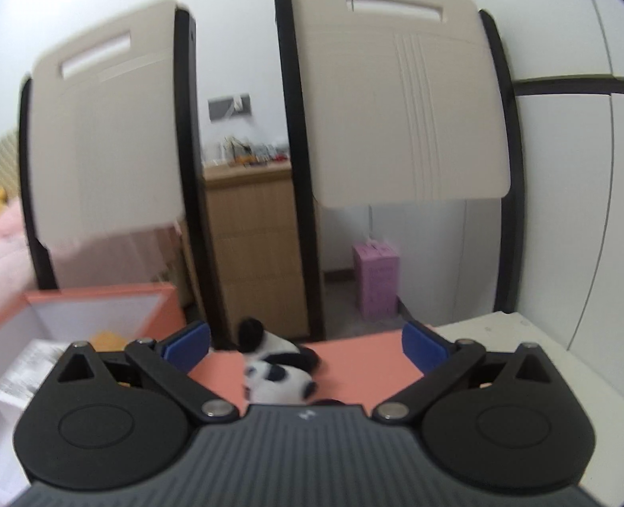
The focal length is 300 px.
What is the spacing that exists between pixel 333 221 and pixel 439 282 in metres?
0.65

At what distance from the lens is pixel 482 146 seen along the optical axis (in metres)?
0.34

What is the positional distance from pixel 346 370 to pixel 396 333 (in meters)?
0.09

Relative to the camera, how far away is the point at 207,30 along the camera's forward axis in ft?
3.08

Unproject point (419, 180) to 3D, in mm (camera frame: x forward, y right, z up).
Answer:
(346, 134, 91)

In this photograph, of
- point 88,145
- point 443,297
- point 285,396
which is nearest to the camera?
point 285,396

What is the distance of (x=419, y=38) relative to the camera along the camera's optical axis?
0.30 metres

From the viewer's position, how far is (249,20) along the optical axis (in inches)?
37.44

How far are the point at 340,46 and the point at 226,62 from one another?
0.98 m

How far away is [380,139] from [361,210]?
97.3cm

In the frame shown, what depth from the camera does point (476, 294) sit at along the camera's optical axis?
1.821ft

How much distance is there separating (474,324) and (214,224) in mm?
683

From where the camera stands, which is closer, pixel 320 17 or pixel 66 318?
pixel 320 17

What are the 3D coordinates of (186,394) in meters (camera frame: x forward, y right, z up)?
(0.060, -0.030, -0.033)

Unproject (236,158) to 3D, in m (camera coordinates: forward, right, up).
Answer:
(1.076, -0.288, 0.366)

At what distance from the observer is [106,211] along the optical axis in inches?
13.14

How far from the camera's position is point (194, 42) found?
0.30 meters

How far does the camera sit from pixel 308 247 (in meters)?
0.35

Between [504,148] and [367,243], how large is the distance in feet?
2.67

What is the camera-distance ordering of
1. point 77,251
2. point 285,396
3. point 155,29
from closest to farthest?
point 285,396, point 155,29, point 77,251

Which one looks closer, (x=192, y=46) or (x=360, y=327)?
(x=192, y=46)

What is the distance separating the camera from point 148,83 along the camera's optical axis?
295mm
